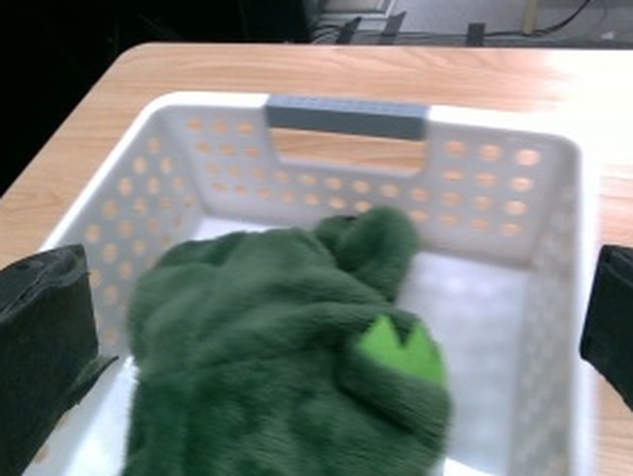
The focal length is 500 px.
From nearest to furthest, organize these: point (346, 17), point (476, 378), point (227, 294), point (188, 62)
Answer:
point (227, 294), point (476, 378), point (188, 62), point (346, 17)

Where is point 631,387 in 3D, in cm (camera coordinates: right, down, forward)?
(4.9, 2.4, 8.0)

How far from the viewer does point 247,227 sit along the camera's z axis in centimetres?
30.0

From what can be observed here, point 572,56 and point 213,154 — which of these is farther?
point 572,56

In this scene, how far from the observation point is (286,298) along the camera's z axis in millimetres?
201

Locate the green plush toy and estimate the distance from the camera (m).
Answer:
(282, 360), 0.187 m

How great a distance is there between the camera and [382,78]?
14.56 inches

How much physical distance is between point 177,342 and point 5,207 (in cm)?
24.8

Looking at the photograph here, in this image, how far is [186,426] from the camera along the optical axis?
6.67 inches

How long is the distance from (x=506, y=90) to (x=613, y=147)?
3.11 inches

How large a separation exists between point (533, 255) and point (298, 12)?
51.71 inches

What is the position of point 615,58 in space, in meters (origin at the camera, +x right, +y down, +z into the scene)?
(0.201, -0.121, 0.340)

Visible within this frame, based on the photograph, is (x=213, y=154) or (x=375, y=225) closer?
(x=375, y=225)

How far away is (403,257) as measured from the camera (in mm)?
236

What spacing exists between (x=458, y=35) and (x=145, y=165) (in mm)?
1459

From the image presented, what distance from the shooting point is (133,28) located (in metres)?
1.299

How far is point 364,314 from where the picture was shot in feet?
0.637

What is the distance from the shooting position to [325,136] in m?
0.340

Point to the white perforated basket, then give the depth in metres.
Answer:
(545, 188), 0.218 metres
